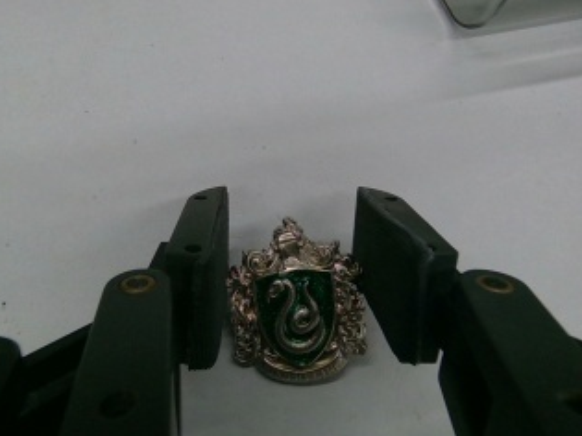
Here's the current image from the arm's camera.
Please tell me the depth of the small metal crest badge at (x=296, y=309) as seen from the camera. about 8.8 centimeters
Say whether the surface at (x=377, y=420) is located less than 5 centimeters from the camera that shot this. no
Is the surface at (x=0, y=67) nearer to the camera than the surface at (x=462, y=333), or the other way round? the surface at (x=462, y=333)
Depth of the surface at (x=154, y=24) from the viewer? about 13.7 centimeters
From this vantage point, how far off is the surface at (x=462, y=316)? about 7.0 centimeters
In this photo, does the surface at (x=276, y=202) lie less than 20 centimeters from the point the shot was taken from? yes
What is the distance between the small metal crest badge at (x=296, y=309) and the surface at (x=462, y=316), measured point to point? about 3.3 centimeters
